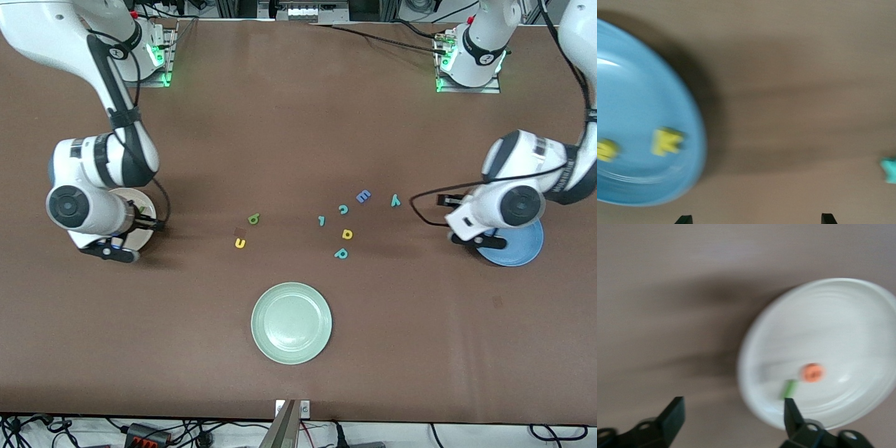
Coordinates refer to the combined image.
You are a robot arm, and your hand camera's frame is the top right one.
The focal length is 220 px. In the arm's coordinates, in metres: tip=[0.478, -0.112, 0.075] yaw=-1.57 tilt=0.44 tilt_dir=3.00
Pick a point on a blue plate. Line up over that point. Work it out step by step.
Blue plate: at (642, 90)
Going straight down, the gripper lands at: (767, 155)
Gap right in the image ≈ -0.115 m
Gap up in the image ≈ 0.074 m
Image right, in the arm's axes = (cos(yaw), sin(yaw)) = (cos(-1.57), sin(-1.57)) = (0.001, -1.000)
Image up, in the arm's axes = (-sin(yaw), cos(yaw)) = (1.000, 0.001)
Move = gap right * image right + gap up * image up = -0.115 * (0.001, -1.000) + 0.074 * (1.000, 0.001) = (0.074, 0.115) m
Goal = tip + move = (0.478, -0.112) + (0.074, 0.115) = (0.552, 0.003) m
Length of the move = sqrt(0.074^2 + 0.115^2) = 0.137 m
Lined up before the move (within 0.02 m)? 0.137 >= 0.02, so no
